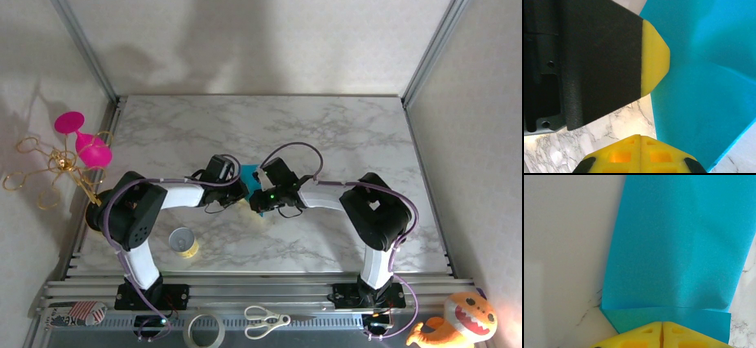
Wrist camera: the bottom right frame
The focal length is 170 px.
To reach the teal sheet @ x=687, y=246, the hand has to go right.
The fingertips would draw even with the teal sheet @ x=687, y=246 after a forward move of 16 mm.
